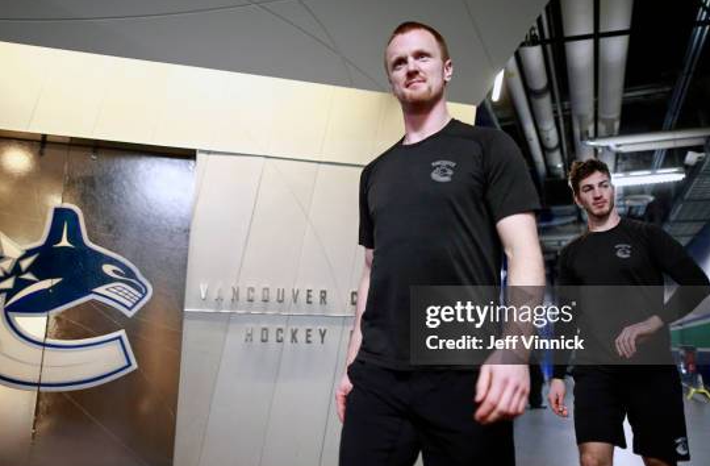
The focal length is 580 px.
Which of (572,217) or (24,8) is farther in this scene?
(572,217)

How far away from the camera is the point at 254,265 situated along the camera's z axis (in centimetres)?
367

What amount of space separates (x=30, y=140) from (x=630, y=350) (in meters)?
3.51

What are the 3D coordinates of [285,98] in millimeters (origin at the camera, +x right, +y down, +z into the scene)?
(-462, -902, 3861)

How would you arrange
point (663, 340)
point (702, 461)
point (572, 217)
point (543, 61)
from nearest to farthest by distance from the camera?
point (663, 340)
point (702, 461)
point (543, 61)
point (572, 217)

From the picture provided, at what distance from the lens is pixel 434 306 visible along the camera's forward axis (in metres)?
1.19

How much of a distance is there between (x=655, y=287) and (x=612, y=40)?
3.44 meters

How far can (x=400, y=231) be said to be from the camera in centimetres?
123

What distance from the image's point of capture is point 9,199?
351cm

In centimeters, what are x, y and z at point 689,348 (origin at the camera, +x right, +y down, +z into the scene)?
(685, 236, 1203)

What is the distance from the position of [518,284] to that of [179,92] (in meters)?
3.13

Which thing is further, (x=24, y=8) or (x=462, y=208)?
(x=24, y=8)

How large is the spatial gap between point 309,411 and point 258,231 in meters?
1.19

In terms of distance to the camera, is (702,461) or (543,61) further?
(543,61)

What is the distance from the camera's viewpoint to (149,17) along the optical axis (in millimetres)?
3125

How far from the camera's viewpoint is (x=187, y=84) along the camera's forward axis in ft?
12.2

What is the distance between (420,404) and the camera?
3.76 ft

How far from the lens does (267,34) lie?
10.8 ft

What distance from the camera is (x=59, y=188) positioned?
358 cm

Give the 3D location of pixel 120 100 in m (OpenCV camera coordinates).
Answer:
(-1.47, -0.83, 3.59)

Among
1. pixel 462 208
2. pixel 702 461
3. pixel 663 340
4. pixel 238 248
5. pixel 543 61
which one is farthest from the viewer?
pixel 543 61

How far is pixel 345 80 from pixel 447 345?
9.33 feet

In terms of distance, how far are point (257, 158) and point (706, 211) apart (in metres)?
9.68
